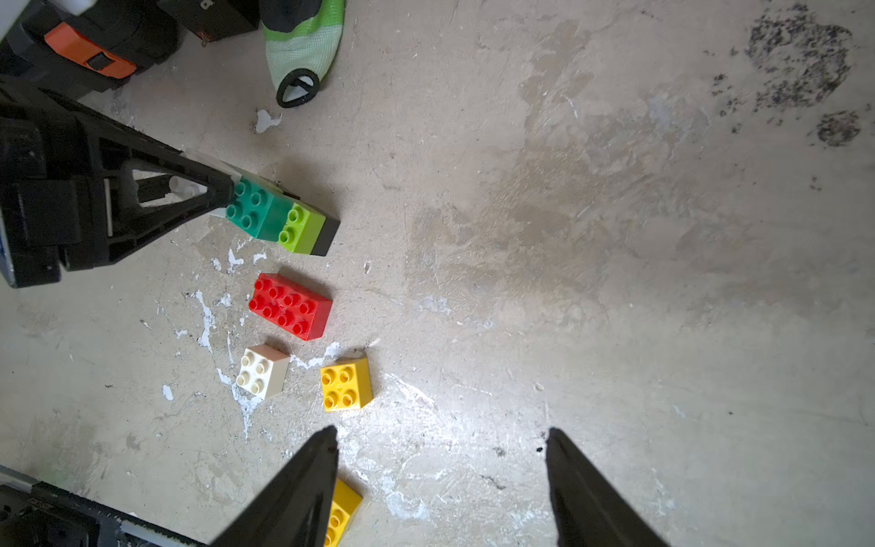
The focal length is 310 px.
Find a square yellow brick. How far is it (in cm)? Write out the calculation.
Pixel: (344, 377)
Edges: (322, 387), (370, 381)
Size in pixels = √((370 − 322)² + (387 − 381)²) = 48 px
Actual size ≈ 3.6 cm
Depth = focal length × actual size / size in pixels = 310 × 3.6 / 48 = 23.2 cm
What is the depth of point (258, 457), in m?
0.280
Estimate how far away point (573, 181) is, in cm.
21.0
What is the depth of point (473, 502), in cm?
22.2
